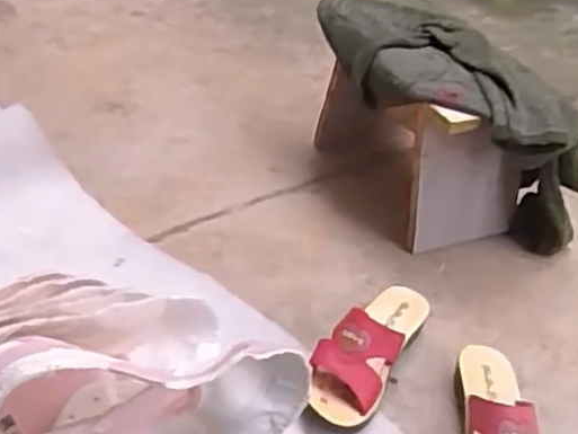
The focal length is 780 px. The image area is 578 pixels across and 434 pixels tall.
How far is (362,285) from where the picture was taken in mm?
1022

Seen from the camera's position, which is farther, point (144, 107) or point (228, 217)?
point (144, 107)

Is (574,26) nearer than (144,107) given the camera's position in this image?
No

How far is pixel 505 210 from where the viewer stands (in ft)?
3.775

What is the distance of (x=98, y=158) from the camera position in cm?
122.9

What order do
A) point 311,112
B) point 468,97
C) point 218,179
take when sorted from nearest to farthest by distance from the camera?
point 468,97 < point 218,179 < point 311,112

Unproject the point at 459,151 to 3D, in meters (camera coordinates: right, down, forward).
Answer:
(0.218, -0.084, 1.004)

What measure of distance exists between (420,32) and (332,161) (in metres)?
0.273

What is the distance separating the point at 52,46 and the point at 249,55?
388mm

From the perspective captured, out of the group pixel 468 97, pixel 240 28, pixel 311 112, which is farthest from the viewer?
pixel 240 28

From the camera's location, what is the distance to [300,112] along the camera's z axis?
1.333m

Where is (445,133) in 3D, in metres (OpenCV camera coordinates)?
(0.198, -0.106, 0.990)

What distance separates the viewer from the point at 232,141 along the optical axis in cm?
127.3

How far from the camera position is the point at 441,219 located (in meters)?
1.070

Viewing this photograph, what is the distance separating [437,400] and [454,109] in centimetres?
34.2

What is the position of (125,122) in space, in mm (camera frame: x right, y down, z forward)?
(-279, -162, 1316)

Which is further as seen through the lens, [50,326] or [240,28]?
[240,28]

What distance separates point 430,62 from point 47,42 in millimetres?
823

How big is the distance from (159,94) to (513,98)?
2.203ft

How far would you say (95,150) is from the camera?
1247 millimetres

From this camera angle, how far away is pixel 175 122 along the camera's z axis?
1.312m

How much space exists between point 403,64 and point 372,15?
0.385 ft

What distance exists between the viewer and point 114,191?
3.759 ft
